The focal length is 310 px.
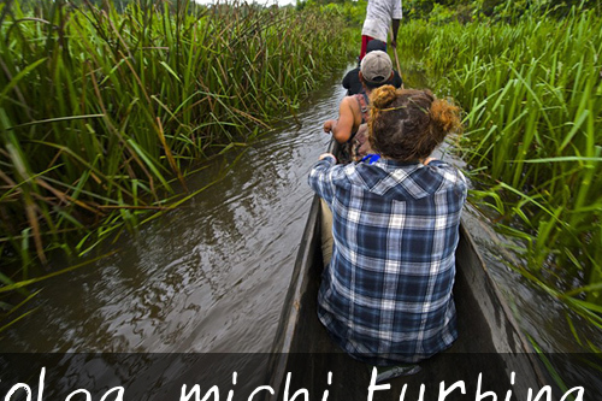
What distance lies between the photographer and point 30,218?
149cm

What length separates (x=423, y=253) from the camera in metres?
1.01

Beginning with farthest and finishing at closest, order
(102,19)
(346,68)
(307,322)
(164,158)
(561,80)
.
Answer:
(346,68), (164,158), (102,19), (561,80), (307,322)

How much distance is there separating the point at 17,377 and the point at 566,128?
3.09 m

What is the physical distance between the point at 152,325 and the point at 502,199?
249cm

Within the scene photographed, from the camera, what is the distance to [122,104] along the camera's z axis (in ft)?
6.80

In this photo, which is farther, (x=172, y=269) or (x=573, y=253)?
(x=172, y=269)

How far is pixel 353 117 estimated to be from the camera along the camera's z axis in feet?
7.23

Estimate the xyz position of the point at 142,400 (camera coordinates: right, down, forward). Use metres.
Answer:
(-0.61, 0.78, 1.35)

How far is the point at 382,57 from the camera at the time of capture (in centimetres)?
196

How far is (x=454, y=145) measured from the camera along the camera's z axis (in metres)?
3.17

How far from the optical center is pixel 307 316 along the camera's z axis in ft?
4.02

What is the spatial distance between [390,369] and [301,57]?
493 centimetres

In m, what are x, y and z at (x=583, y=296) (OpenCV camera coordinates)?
(1.46, 0.49, 1.47)

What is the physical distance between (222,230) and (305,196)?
76 centimetres

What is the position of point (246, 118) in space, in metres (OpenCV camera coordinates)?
(-0.65, -1.02, 3.79)

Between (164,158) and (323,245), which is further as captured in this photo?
(164,158)

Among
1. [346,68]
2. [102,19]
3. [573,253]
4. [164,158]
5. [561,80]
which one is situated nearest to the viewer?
[573,253]

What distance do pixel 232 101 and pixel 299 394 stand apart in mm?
3187

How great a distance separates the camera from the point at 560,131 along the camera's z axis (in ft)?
5.67

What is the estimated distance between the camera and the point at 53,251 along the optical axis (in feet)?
6.50

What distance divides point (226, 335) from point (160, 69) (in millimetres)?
1978

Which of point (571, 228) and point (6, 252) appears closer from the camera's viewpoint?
point (571, 228)
